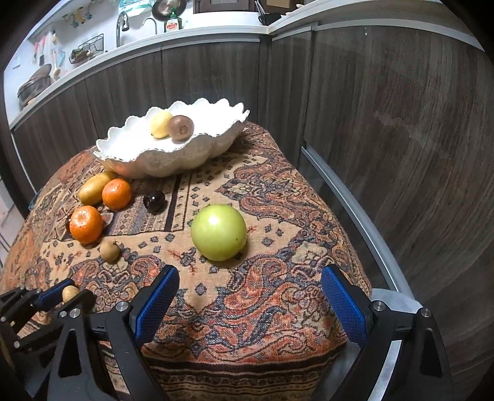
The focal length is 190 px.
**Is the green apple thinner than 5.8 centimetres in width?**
yes

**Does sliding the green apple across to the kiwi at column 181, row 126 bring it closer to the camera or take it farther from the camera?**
farther

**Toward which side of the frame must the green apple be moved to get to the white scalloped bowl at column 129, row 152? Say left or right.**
left

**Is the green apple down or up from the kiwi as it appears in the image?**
down

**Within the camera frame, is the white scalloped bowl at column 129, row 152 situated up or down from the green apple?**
up

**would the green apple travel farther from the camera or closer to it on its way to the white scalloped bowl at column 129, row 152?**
farther

